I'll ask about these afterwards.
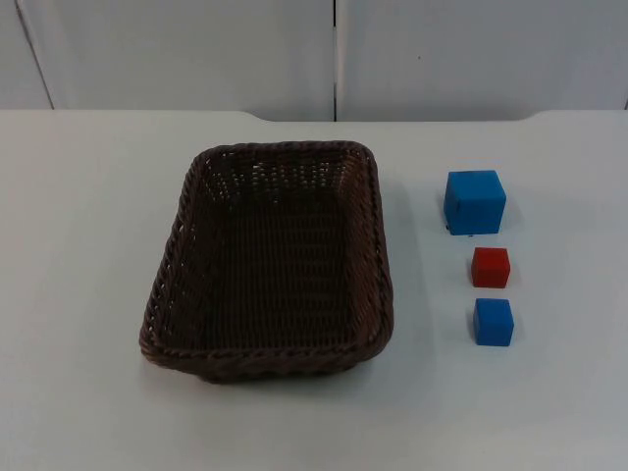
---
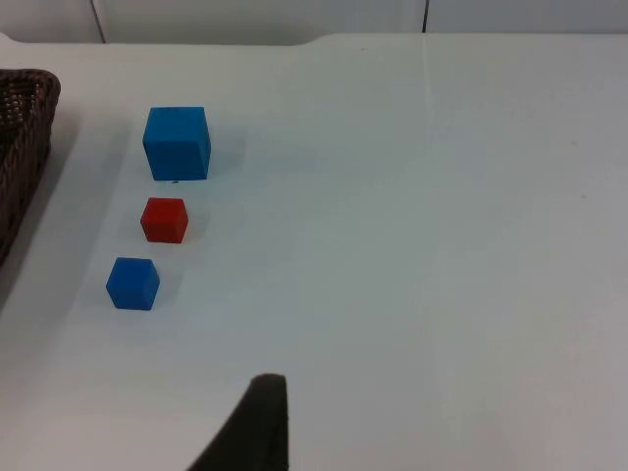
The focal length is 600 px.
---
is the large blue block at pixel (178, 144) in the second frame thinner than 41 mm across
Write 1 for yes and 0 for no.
0
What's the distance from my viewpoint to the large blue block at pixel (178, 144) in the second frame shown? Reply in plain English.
In camera coordinates, the large blue block at pixel (178, 144) in the second frame shown has a depth of 534 mm.
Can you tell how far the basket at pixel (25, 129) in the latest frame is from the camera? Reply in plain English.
From the lens, the basket at pixel (25, 129) in the latest frame is about 508 mm away.
